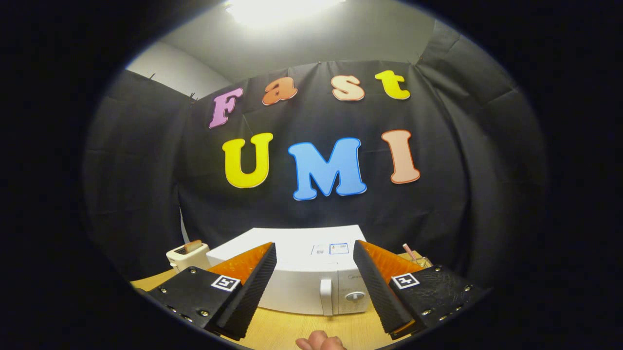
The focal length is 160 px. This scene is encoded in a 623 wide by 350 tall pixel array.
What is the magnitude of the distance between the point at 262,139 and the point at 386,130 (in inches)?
24.35

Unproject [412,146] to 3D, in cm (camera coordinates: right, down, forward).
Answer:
(46.1, -19.2, 64.2)

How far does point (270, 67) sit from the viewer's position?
161.8 cm

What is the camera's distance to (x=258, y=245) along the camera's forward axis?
388 mm

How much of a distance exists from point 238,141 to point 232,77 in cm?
199.6

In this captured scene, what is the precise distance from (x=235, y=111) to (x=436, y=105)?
3.897 feet

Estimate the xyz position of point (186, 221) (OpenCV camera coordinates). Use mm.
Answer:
(-901, 320, 800)

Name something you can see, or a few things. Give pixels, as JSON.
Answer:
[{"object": "wooden table", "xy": [292, 330]}]

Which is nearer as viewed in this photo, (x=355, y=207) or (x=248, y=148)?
(x=355, y=207)

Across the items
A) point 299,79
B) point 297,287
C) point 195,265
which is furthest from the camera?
point 299,79

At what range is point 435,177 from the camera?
59.1 centimetres

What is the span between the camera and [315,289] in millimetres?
248

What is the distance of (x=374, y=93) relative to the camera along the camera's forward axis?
0.704 m

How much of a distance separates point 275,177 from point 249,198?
18.5 cm

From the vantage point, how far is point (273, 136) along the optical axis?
2.484 feet

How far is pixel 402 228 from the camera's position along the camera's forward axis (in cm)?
61.7

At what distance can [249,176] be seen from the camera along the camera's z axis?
0.757 metres

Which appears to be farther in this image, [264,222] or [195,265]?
[264,222]
